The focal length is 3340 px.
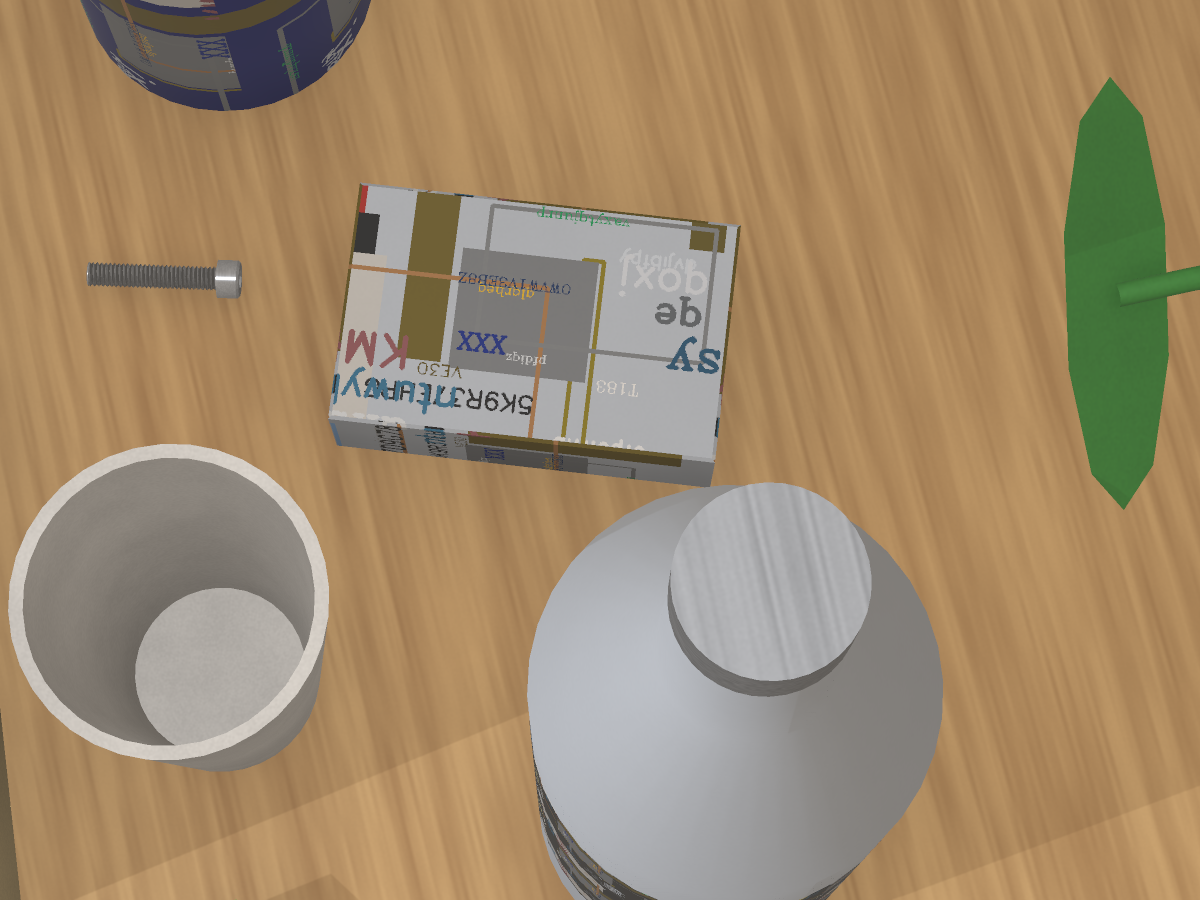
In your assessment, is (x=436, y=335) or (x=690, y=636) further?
(x=436, y=335)

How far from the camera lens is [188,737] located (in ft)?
2.59

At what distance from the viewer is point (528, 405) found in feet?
2.56

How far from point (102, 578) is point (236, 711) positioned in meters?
0.06

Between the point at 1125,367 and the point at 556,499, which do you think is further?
the point at 556,499

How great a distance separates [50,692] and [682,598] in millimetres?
231

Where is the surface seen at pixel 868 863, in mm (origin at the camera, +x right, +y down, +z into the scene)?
(63, 98, 789)

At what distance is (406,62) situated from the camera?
83.0 cm

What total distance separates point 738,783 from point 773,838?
0.02m

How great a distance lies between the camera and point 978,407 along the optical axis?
812 millimetres

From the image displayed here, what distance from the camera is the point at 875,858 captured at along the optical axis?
0.79m

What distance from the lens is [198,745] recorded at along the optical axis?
0.69m

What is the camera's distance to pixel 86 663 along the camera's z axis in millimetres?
743

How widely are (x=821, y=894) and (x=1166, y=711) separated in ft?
0.55

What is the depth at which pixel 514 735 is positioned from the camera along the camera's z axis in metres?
0.80

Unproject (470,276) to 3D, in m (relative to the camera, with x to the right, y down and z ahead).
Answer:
(-0.030, -0.041, 0.786)

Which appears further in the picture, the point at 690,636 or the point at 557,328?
the point at 557,328
